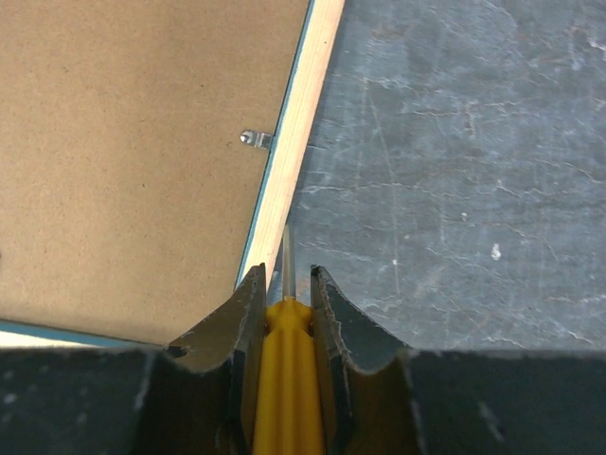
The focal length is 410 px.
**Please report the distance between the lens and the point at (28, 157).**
18.2 cm.

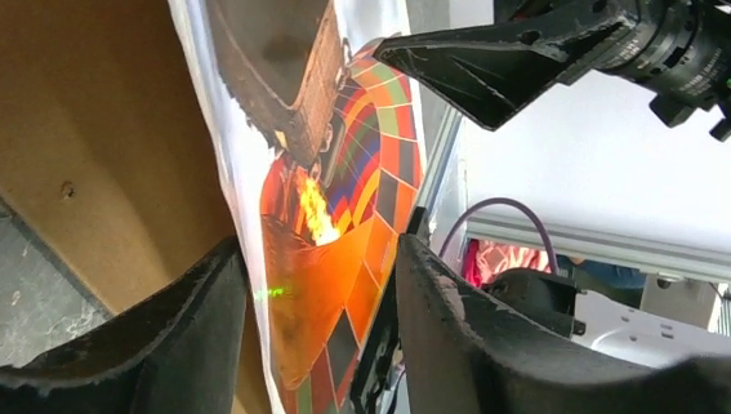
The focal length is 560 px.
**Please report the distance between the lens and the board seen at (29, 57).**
12.5 cm.

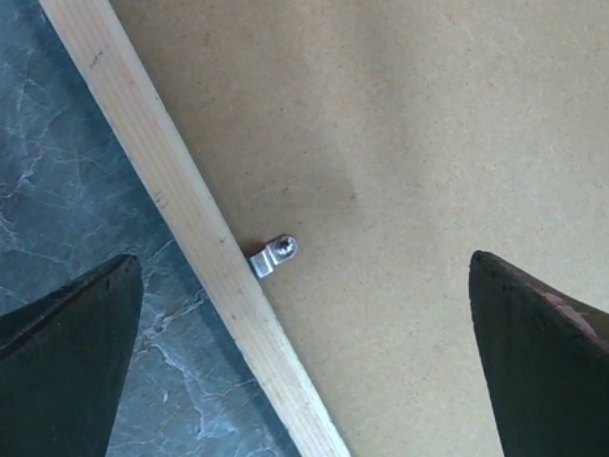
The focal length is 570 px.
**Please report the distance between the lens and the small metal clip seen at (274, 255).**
18.4 cm.

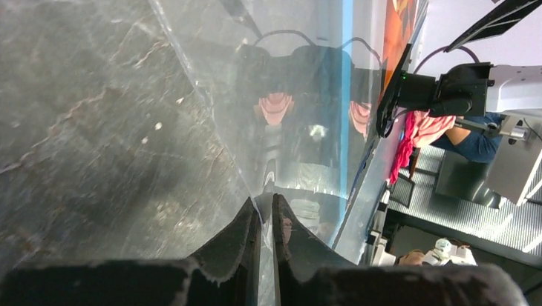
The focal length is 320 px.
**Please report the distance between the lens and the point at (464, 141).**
154.0 cm.

